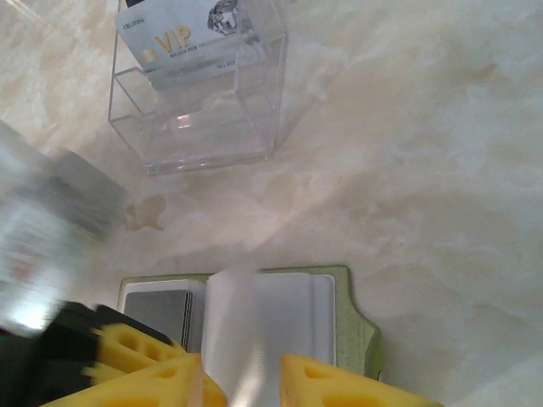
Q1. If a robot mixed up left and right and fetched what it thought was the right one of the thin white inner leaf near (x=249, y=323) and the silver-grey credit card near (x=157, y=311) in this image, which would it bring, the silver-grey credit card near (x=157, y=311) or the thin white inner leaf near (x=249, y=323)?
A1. the silver-grey credit card

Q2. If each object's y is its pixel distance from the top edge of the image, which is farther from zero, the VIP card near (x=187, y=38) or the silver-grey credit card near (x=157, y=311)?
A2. the silver-grey credit card

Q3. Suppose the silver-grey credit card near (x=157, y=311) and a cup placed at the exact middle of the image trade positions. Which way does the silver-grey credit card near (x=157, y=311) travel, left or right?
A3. right

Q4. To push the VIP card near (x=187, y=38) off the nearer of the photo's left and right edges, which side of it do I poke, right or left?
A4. right

